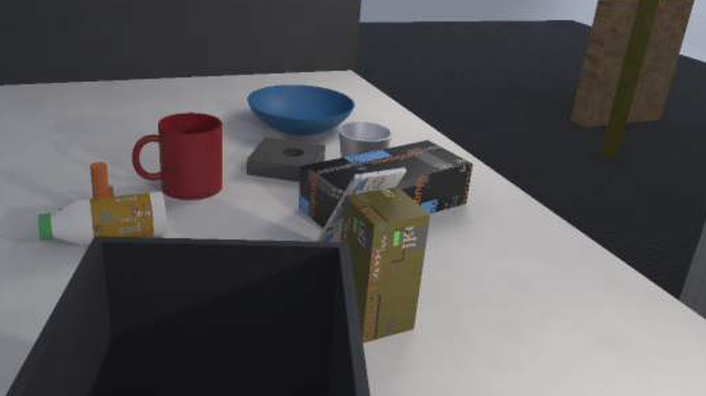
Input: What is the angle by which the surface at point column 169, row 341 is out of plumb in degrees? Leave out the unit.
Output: 0
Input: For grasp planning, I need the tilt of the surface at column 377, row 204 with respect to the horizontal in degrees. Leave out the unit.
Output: 0
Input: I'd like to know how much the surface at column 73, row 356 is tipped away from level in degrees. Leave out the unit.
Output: 90
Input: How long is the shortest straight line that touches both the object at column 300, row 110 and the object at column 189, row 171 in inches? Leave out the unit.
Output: 6.4
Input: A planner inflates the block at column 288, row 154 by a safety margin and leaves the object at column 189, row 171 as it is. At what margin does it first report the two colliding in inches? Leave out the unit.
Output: 1.7
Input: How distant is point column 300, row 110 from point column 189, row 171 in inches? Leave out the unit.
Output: 15.5
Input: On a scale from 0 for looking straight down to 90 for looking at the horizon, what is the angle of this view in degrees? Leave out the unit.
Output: 63
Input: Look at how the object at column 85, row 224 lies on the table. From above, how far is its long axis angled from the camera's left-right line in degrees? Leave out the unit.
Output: 23
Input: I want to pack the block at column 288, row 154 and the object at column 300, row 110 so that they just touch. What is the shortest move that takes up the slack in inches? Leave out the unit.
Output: 1.8
